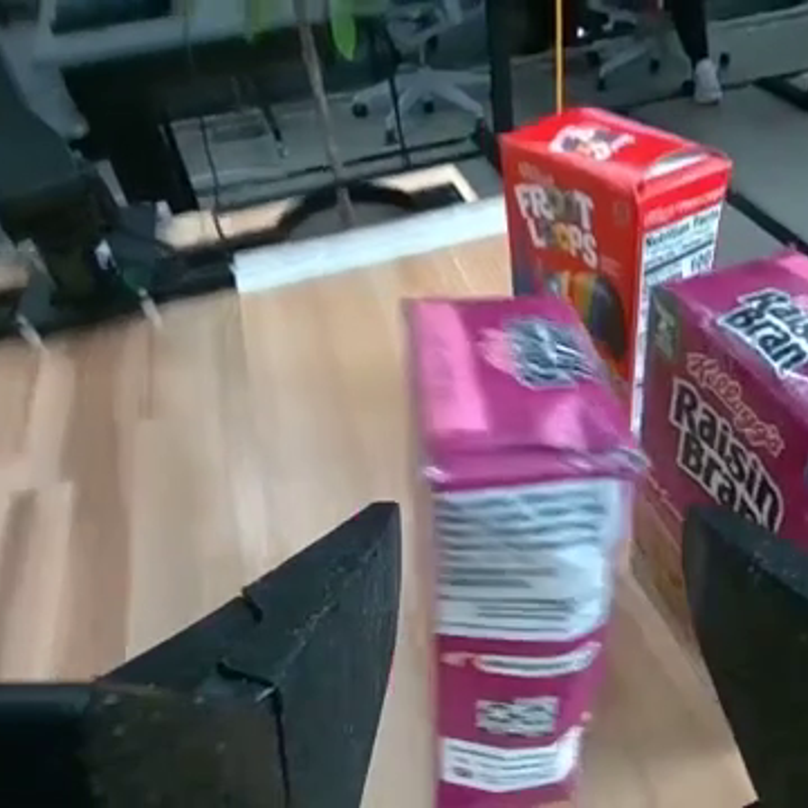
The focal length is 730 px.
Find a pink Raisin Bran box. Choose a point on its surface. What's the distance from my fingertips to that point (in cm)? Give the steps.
Where the fingertips would meet: pixel (551, 528), depth ≈ 10.9 cm
Pink Raisin Bran box: pixel (528, 458), depth ≈ 12.7 cm
Forward = object depth − fingertip depth = 12.7 − 10.9 = 1.8 cm
Right of the fingertips ≈ -0.2 cm
Down from the fingertips ≈ -0.9 cm
Total distance = √(forward² + right² + down²) = √(1.8² + (-0.2)² + (-0.9)²) = 2.0 cm
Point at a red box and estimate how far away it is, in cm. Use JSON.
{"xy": [613, 182], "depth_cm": 23.1}
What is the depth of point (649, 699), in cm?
22.8
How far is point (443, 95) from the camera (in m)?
3.308
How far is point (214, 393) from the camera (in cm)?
59.9
